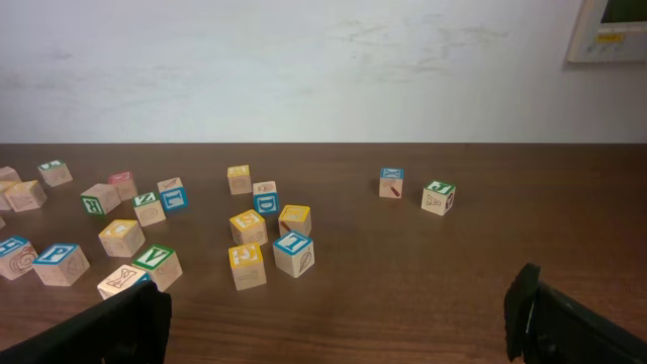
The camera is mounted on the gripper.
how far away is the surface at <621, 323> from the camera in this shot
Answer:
~27.1 centimetres
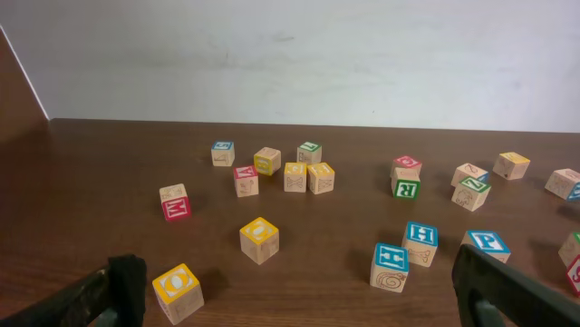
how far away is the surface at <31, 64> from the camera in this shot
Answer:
~59.2 centimetres
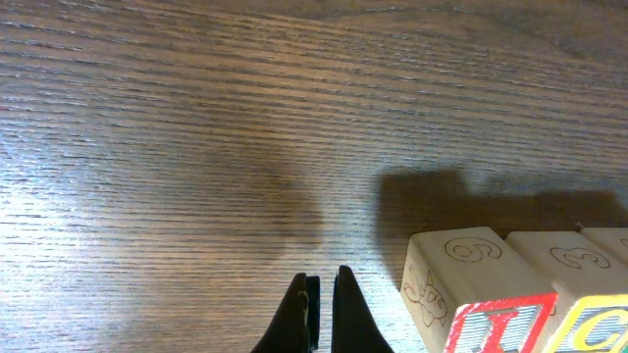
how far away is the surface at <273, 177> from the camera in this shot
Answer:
~9.2 centimetres
